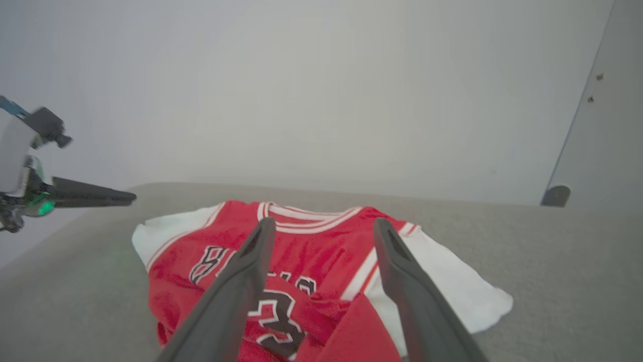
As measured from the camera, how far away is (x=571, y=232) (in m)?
0.278

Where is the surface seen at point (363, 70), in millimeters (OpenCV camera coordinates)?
(83, -251, 483)

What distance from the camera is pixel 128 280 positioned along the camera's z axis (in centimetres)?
30.6

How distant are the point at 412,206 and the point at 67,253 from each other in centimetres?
54.9

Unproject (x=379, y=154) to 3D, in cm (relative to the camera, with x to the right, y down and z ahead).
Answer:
(13.0, -10.1, 56.3)

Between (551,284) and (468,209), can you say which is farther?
(468,209)

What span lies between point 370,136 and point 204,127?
17.26 inches

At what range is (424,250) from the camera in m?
0.273

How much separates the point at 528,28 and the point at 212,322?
56.8 cm

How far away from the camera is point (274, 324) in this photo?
19.8 cm

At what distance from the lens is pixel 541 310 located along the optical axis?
0.677ft

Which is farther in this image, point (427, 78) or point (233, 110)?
point (233, 110)

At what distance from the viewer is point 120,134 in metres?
0.753

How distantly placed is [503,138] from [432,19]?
0.833 ft

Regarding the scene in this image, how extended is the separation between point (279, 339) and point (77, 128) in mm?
1036

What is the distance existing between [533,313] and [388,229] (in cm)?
20.7

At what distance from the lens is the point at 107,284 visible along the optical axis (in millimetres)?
306

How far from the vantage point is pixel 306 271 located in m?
0.255

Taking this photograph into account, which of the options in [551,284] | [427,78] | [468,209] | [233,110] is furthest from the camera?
[233,110]

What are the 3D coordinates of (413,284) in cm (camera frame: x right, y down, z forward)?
(2.8, 2.6, 7.4)

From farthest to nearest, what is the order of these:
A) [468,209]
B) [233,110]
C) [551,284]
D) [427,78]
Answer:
[233,110] > [427,78] > [468,209] > [551,284]

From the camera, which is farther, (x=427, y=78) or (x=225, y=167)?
(x=225, y=167)

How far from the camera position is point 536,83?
41.2 cm
